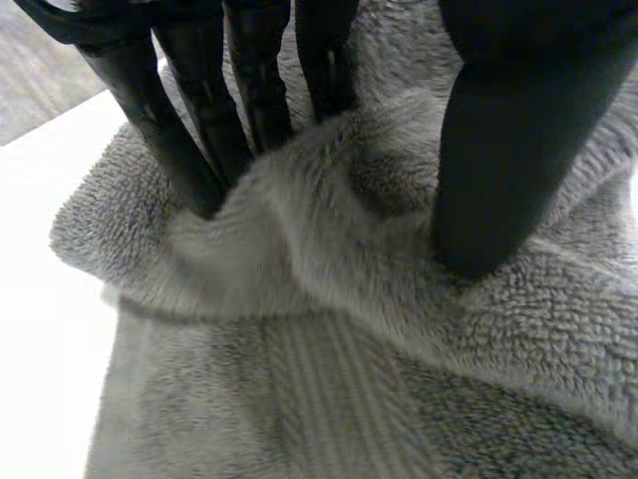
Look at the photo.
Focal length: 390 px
[INFO] camera proximity point (35, 397) vs point (220, 370): point (220, 370)
[INFO] point (113, 349) depth estimate (millimeters): 162
[INFO] lens-to-point (108, 413) distance (millimeters): 142
[INFO] depth of point (229, 362) (millimeters): 137
[INFO] point (113, 349) / point (108, 413) distance (millimeters): 28
[INFO] true distance point (229, 362) to point (35, 397) (millimeters): 91
[INFO] point (237, 429) distance from viewpoint (millimeters): 121
